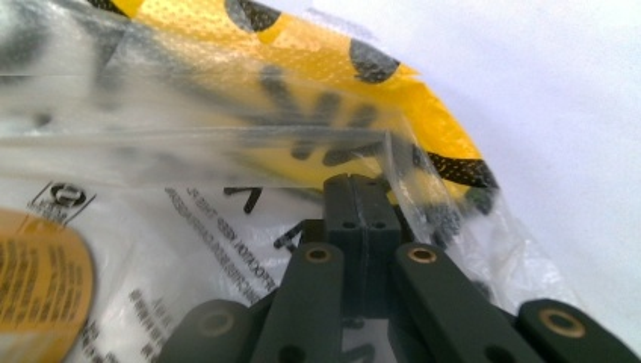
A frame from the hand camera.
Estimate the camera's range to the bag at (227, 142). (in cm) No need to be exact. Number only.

11

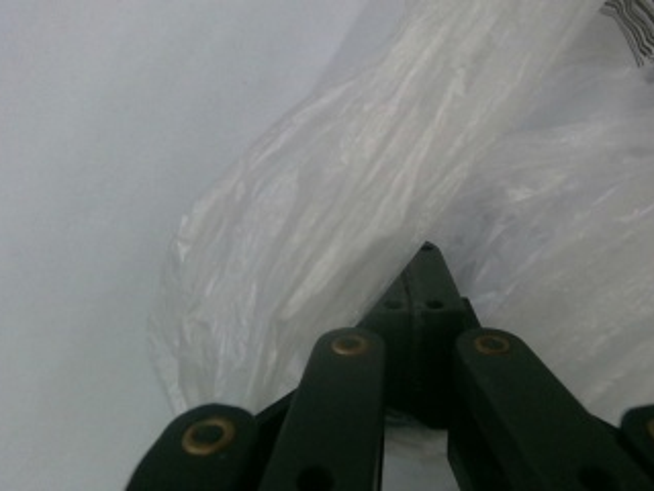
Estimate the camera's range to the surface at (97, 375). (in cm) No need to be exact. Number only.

13

